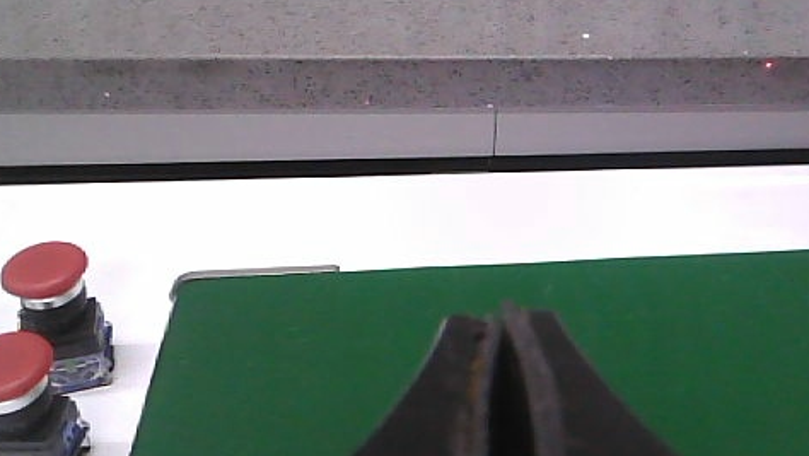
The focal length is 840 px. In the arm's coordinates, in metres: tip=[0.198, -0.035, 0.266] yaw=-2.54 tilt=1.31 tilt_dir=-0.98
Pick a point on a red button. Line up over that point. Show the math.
Red button: at (43, 272)
Where the gripper would land: below the picture
Offset right in the picture ≈ -0.201 m
Offset up in the picture ≈ 0.228 m
Picture right, in the arm's axes = (cos(yaw), sin(yaw)) = (cos(-2.54), sin(-2.54)) = (-0.824, -0.566)
Picture up, in the arm's axes = (-sin(yaw), cos(yaw)) = (0.566, -0.824)
Move = offset right · picture right + offset up · picture up = -0.201 · (-0.824, -0.566) + 0.228 · (0.566, -0.824) = (0.295, -0.074) m
New position = tip + move = (0.198, -0.035) + (0.295, -0.074) = (0.493, -0.109) m
Distance to move = √(0.295² + (-0.074)²) = 0.304 m
Already lined up (within 0.02 m)? 0.304 ≥ 0.02, so no
